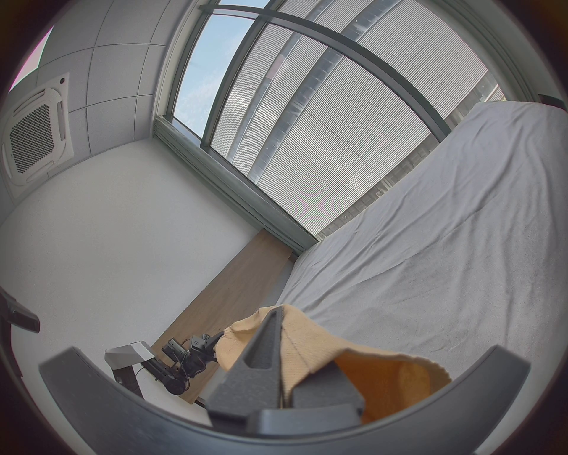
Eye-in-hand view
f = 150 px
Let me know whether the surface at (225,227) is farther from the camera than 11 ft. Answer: No
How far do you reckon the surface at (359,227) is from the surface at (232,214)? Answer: Around 4 ft, point to point.
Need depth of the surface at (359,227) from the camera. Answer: 3 ft.
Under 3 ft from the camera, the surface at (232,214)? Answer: No
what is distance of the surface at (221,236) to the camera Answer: That's 4 ft.
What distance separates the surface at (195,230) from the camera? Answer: About 4 ft from the camera.
